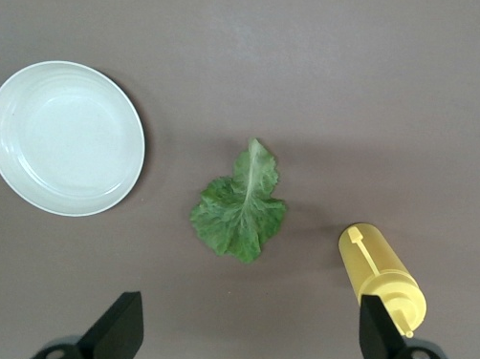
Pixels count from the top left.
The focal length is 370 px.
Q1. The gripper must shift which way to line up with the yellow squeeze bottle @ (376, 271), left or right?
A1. Should be right.

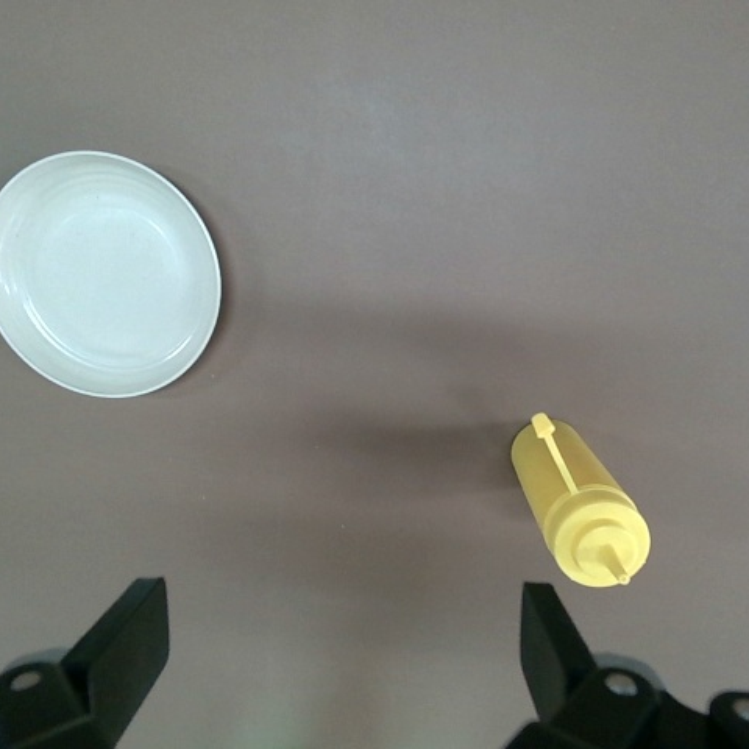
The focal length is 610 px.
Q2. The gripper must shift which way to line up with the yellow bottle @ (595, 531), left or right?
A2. Should be right.

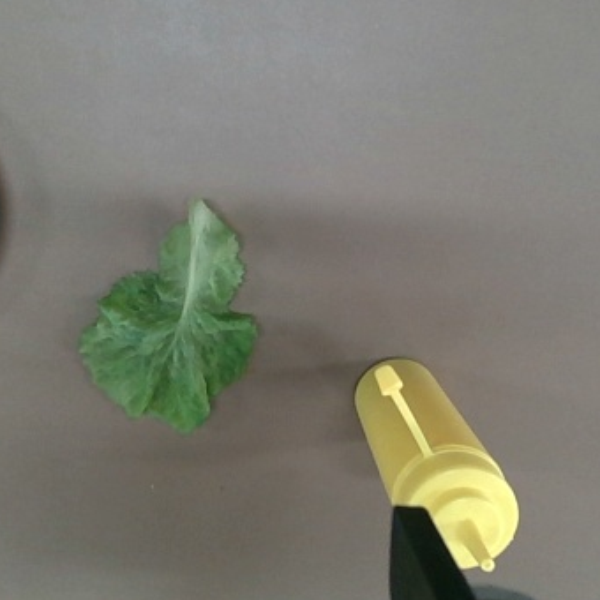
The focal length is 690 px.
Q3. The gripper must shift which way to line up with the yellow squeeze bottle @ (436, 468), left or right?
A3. Should be right.

